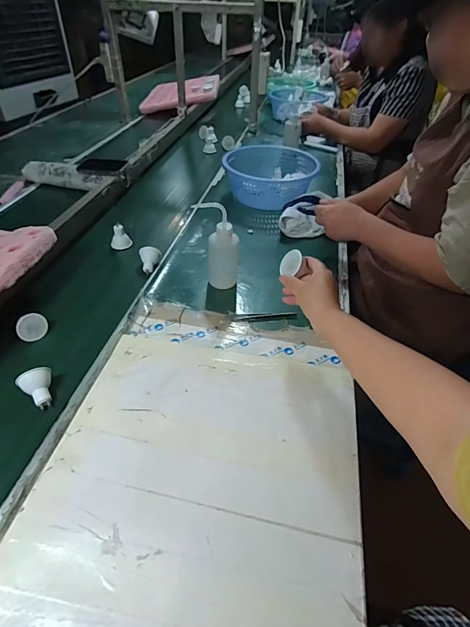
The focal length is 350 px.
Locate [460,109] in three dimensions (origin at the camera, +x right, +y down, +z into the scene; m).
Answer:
(0.459, -0.414, 0.716)

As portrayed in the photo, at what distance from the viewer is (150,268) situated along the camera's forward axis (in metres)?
0.779

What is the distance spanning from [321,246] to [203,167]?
25.46 inches

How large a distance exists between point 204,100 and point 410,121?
0.945 metres

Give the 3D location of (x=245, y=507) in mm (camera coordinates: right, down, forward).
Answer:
(13, 236, 429)

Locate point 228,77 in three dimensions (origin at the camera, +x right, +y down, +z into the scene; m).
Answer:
(-0.042, -1.632, 2.440)

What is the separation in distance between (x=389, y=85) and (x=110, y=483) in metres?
1.635

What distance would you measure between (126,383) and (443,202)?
2.126ft

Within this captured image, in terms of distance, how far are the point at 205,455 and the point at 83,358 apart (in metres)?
0.271

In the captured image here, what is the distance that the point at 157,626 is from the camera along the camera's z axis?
13.66 inches

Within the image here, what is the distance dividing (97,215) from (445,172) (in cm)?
78.3

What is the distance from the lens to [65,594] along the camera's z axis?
1.195 ft

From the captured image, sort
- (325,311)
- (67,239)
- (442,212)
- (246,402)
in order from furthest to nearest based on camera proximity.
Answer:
(67,239) → (442,212) → (246,402) → (325,311)

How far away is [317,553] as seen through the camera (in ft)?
1.296

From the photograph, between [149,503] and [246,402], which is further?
[246,402]

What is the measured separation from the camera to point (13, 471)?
456 millimetres

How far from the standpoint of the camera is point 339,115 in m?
1.665

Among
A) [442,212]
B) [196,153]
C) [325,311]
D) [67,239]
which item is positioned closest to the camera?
[325,311]

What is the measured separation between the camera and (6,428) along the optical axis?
1.654 ft

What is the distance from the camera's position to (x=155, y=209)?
3.568 ft

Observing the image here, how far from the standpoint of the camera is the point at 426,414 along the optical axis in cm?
34.3

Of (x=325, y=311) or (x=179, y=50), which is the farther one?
(x=179, y=50)
